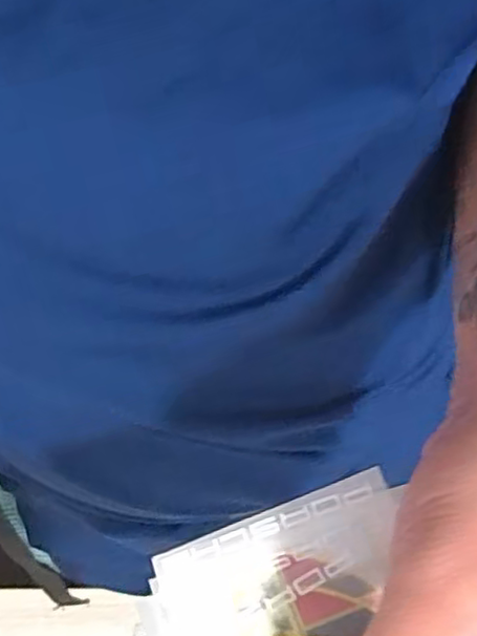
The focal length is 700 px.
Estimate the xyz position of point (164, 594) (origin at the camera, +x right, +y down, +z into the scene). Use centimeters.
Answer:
(-2.3, 8.5, 20.2)

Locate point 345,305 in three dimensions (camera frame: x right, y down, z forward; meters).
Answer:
(0.043, -0.003, 0.286)

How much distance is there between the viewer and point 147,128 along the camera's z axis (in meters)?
0.232

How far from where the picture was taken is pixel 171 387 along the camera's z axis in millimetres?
279

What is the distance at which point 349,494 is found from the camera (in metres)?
0.208

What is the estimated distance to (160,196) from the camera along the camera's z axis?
24.6cm

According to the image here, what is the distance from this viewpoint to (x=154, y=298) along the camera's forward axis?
0.867 feet

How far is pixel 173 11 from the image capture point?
21.1cm

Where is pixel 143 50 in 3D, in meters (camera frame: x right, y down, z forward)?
(-0.028, -0.074, 0.217)

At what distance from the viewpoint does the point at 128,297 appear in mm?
262

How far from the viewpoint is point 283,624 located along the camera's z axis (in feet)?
0.624

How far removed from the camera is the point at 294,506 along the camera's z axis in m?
0.207

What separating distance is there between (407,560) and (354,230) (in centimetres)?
14.1
